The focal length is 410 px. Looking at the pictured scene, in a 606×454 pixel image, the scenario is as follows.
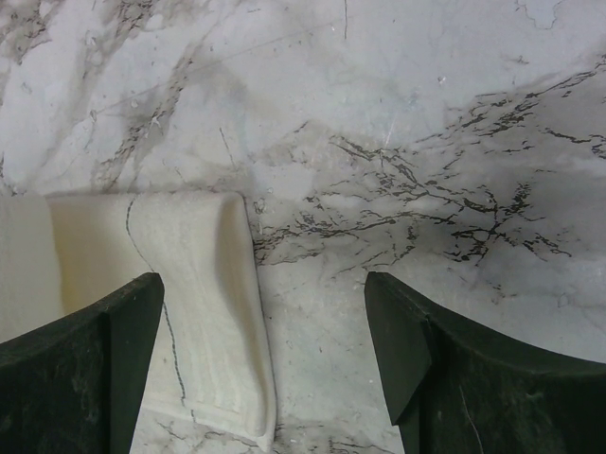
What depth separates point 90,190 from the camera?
27.3cm

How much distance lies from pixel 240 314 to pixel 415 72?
0.137 meters

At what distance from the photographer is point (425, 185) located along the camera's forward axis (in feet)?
0.538

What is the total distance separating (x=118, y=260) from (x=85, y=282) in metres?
0.024

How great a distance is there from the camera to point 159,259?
211mm

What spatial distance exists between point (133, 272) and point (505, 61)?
20.1 centimetres

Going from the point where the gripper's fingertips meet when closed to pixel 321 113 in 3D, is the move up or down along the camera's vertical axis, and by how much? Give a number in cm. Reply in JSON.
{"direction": "up", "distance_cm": 6.9}

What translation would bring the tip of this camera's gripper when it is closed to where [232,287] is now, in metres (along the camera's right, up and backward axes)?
(-0.021, -0.011, -0.055)

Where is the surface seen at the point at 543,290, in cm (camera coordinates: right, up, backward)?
(8.7, -2.3, -15.1)

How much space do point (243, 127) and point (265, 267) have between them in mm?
72

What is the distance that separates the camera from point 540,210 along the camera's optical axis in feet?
0.481

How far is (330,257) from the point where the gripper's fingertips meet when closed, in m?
0.051

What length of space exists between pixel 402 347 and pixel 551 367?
0.047m

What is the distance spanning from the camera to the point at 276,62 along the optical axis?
184 mm

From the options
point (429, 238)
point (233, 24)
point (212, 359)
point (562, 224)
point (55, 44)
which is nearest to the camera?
point (562, 224)

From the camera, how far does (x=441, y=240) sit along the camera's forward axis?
165mm

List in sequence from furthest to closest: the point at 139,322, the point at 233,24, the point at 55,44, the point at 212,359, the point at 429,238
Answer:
the point at 55,44
the point at 212,359
the point at 233,24
the point at 429,238
the point at 139,322

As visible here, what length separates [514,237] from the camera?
0.500ft

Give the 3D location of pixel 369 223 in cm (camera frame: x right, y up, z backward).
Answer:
(2.9, 0.1, -17.9)

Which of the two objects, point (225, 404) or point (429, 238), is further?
point (225, 404)

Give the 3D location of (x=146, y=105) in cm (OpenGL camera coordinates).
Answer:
(-9.0, 7.0, -23.0)

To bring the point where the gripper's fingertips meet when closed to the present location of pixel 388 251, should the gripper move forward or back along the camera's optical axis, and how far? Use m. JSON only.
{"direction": "forward", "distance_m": 0.029}

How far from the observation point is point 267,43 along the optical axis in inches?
7.27

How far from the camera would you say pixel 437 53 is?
0.498ft

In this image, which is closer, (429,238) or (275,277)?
(429,238)

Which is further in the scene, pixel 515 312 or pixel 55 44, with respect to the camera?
pixel 55 44

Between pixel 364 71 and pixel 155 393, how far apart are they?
226 millimetres
